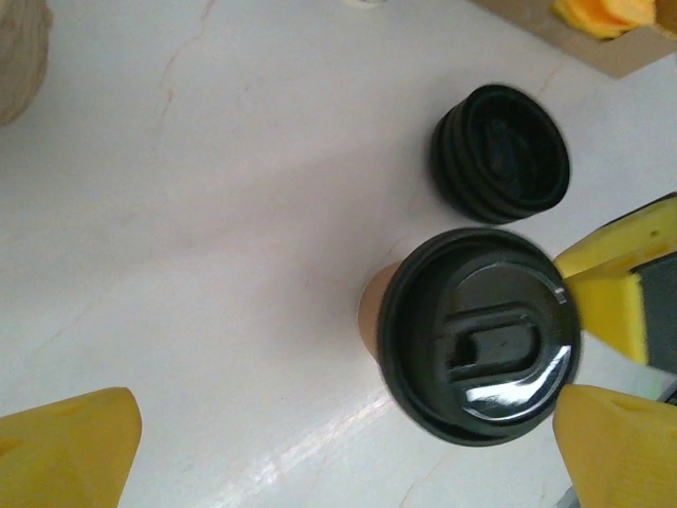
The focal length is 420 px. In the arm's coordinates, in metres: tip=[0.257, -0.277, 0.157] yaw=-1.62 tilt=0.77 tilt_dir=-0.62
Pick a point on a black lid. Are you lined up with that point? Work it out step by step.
Black lid: at (478, 339)
Spot straight below the gripper: (222, 363)
Error right in the picture ≈ 0.069 m
Error up in the picture ≈ 0.013 m
Picture right, in the arm's axes = (cos(yaw), sin(yaw)) = (cos(-1.62), sin(-1.62)) = (-0.049, -0.999)
Picture up, in the arm's axes = (-sin(yaw), cos(yaw)) = (0.999, -0.049)
Move = error right × picture right + error up × picture up = 0.069 × (-0.049, -0.999) + 0.013 × (0.999, -0.049) = (0.010, -0.070) m
Goal = tip + move = (0.257, -0.277) + (0.010, -0.070) = (0.267, -0.347) m
Length of the move = √(0.010² + (-0.070)²) = 0.071 m
Lined up (within 0.02 m)? 0.071 ≥ 0.02, so no
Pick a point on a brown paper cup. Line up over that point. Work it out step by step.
Brown paper cup: at (365, 320)
Spot straight below the gripper: (222, 363)
Error right in the picture ≈ 0.079 m
Error up in the picture ≈ 0.022 m
Picture right, in the arm's axes = (cos(yaw), sin(yaw)) = (cos(-1.62), sin(-1.62)) = (-0.049, -0.999)
Picture up, in the arm's axes = (-sin(yaw), cos(yaw)) = (0.999, -0.049)
Move = error right × picture right + error up × picture up = 0.079 × (-0.049, -0.999) + 0.022 × (0.999, -0.049) = (0.018, -0.080) m
Goal = tip + move = (0.257, -0.277) + (0.018, -0.080) = (0.275, -0.357) m
Length of the move = √(0.018² + (-0.080)²) = 0.082 m
Lined up before the move (within 0.02 m)? 0.082 ≥ 0.02, so no
